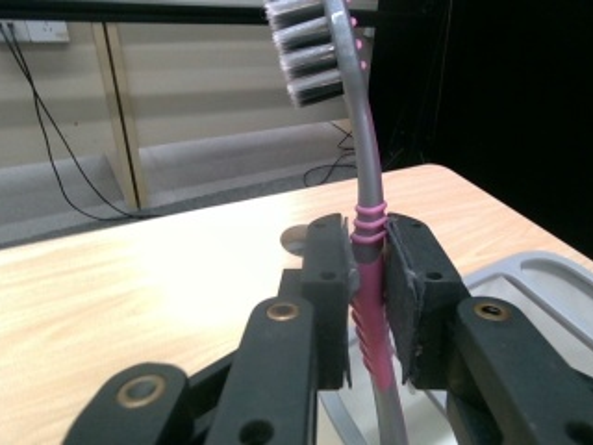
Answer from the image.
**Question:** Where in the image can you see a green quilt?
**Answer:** not found

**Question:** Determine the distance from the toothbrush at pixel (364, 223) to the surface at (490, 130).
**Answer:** ~1.322 meters

